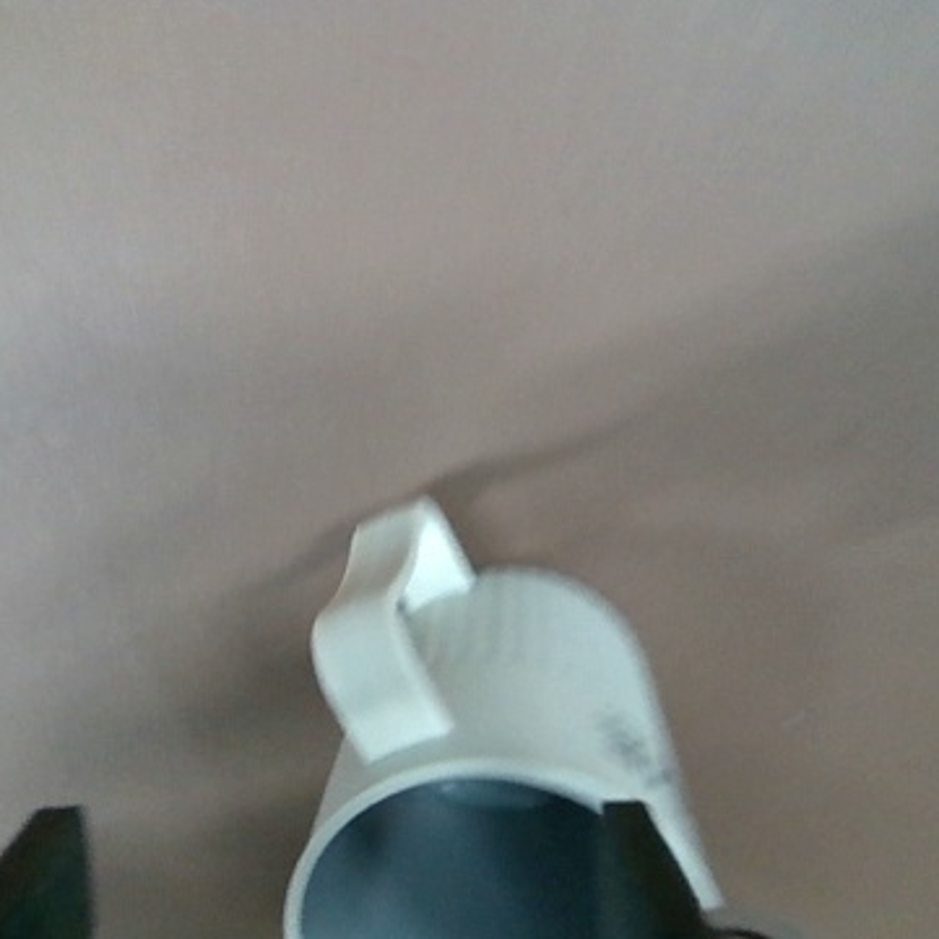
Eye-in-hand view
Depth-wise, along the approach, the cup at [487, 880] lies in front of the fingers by 65 millimeters.
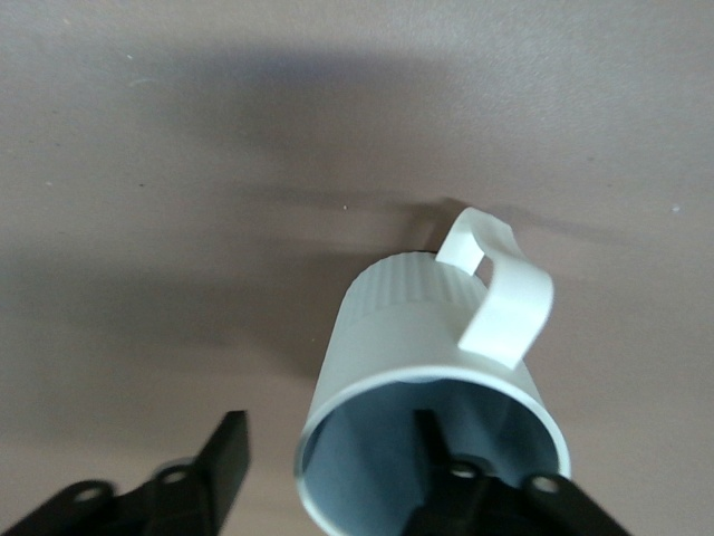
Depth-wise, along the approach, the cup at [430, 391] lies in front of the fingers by 45 millimeters.
